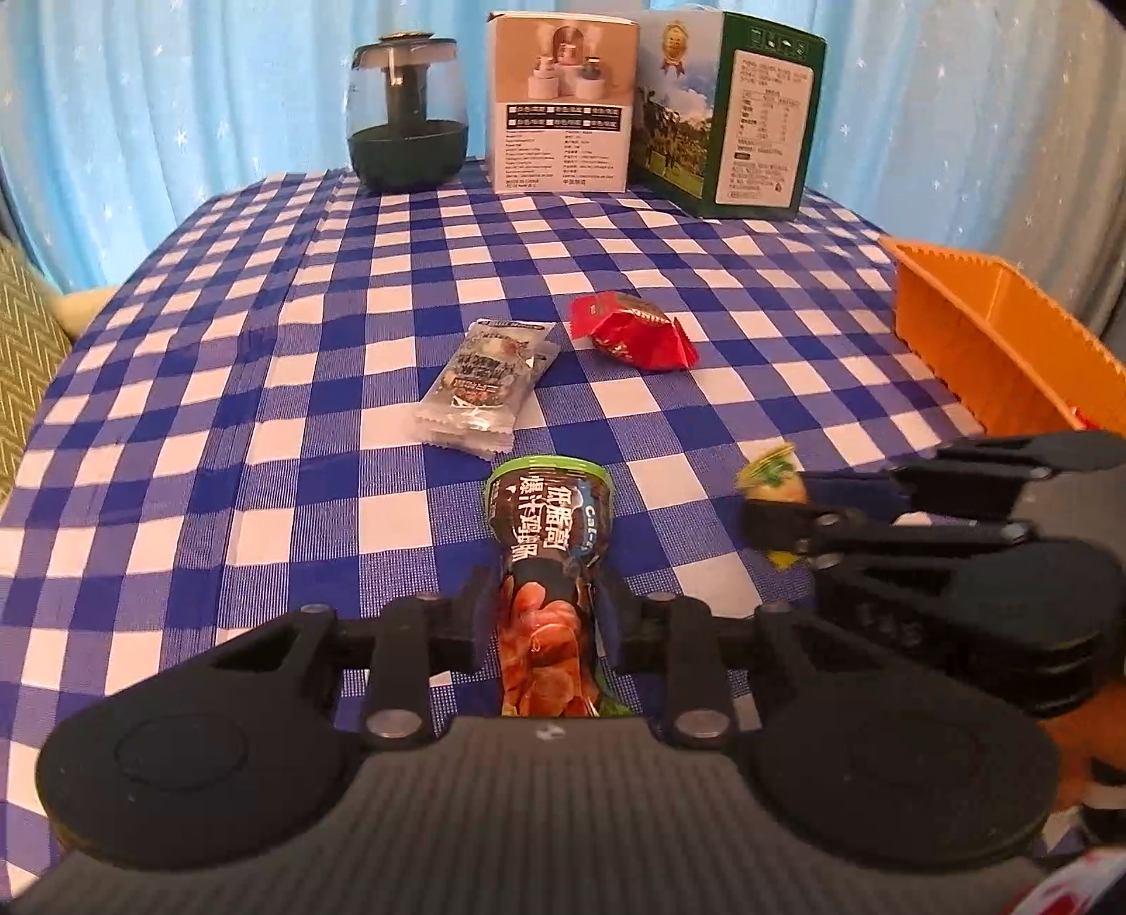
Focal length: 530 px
### Determine whether the red snack seen at column 623, row 325 is wider than 5cm.
no

### How far apart are the red snack seen at column 623, row 325 and the green box seen at column 729, row 87 in real space, point to point?
around 28.8cm

### At what distance from the camera does the green box seen at column 729, row 87 appear?
around 35.1cm

